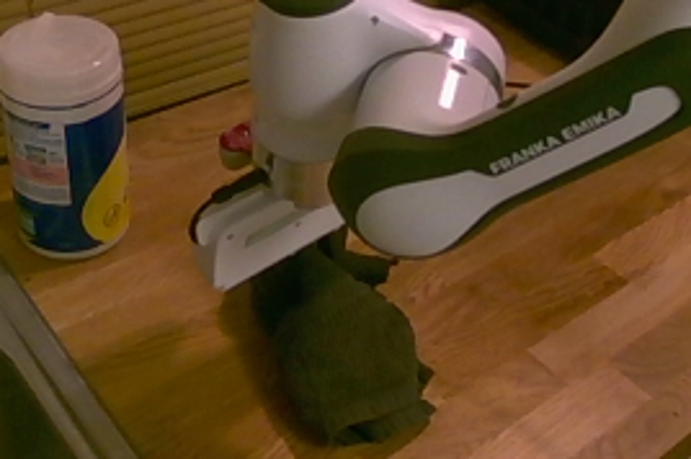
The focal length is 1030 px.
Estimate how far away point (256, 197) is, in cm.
77.5
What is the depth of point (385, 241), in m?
0.643
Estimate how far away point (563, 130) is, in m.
0.580
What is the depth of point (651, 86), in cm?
55.9
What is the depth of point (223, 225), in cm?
76.1
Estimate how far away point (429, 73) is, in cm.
66.5
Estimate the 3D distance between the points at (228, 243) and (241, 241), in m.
0.012
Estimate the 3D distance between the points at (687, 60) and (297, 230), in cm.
36.7
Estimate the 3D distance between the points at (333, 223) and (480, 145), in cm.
26.9
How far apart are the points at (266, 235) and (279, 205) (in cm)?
3.1
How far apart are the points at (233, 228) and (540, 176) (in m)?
0.256
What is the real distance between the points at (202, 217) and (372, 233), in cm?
16.6
